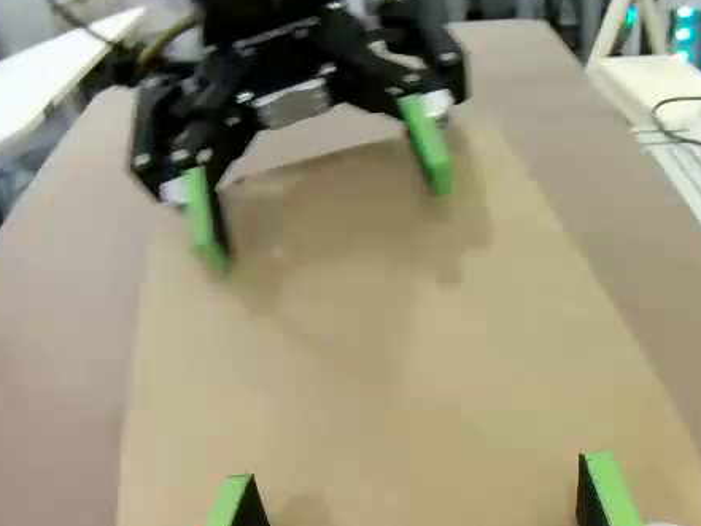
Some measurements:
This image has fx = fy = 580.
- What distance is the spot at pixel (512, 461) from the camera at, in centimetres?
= 15.5
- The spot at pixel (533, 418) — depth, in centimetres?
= 16.1
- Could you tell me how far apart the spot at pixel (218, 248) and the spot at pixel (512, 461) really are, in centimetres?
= 13.7
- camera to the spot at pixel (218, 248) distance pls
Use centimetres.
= 22.5
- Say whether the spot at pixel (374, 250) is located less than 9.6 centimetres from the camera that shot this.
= No.
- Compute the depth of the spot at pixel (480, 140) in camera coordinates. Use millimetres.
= 253
